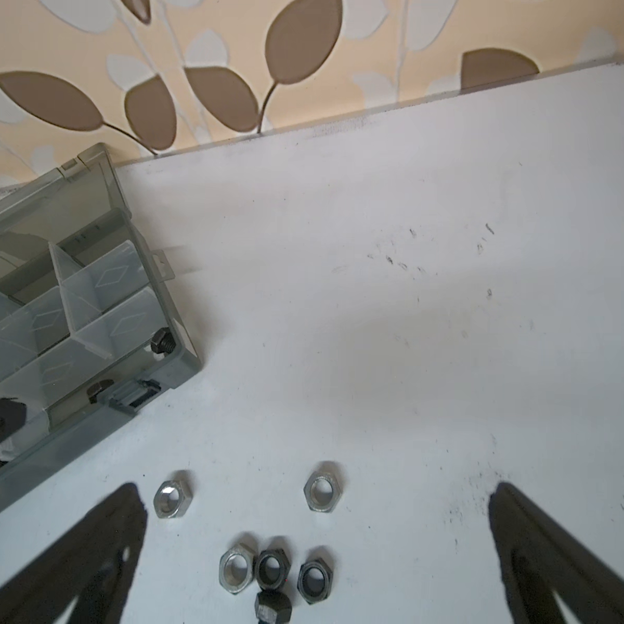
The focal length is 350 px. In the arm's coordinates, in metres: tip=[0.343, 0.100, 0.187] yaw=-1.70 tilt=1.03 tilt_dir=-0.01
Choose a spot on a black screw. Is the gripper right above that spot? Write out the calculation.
Black screw: at (272, 605)
Spot straight below the gripper: (364, 526)
Error right in the picture ≈ -0.061 m
Error up in the picture ≈ -0.042 m
Picture right, in the arm's axes = (cos(yaw), sin(yaw)) = (cos(-1.70), sin(-1.70)) = (-0.129, -0.992)
Picture up, in the arm's axes = (-sin(yaw), cos(yaw)) = (0.992, -0.129)
Move = error right * picture right + error up * picture up = -0.061 * (-0.129, -0.992) + (-0.042) * (0.992, -0.129) = (-0.034, 0.066) m
Goal = tip + move = (0.343, 0.100) + (-0.034, 0.066) = (0.309, 0.166) m
Length of the move = sqrt((-0.034)^2 + 0.066^2) = 0.074 m
Lined up (within 0.02 m)? 0.074 >= 0.02, so no
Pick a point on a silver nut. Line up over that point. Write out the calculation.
Silver nut: at (236, 569)
Spot straight below the gripper: (364, 526)
Error right in the picture ≈ -0.091 m
Error up in the picture ≈ -0.025 m
Picture right, in the arm's axes = (cos(yaw), sin(yaw)) = (cos(-1.70), sin(-1.70)) = (-0.129, -0.992)
Picture up, in the arm's axes = (-sin(yaw), cos(yaw)) = (0.992, -0.129)
Move = error right * picture right + error up * picture up = -0.091 * (-0.129, -0.992) + (-0.025) * (0.992, -0.129) = (-0.013, 0.093) m
Goal = tip + move = (0.343, 0.100) + (-0.013, 0.093) = (0.330, 0.193) m
Length of the move = sqrt((-0.013)^2 + 0.093^2) = 0.094 m
Lined up to begin with (within 0.02 m)? 0.094 >= 0.02, so no
